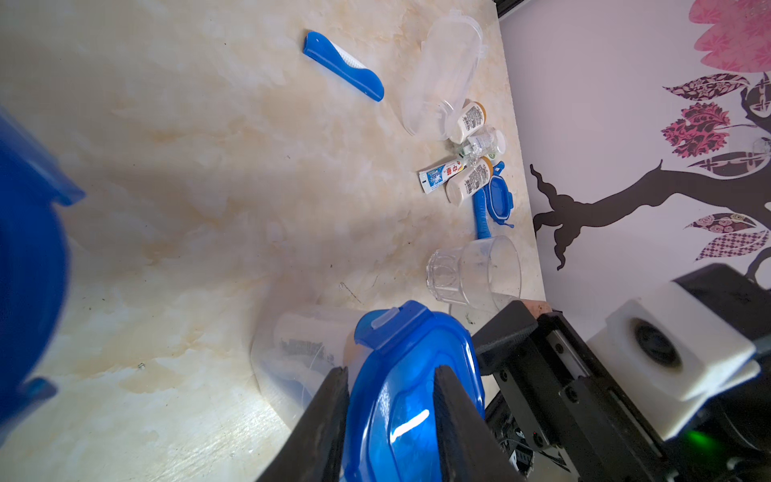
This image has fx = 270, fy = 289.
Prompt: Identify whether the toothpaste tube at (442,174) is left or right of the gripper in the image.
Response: right

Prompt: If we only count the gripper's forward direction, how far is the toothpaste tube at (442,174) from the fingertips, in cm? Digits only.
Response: 31

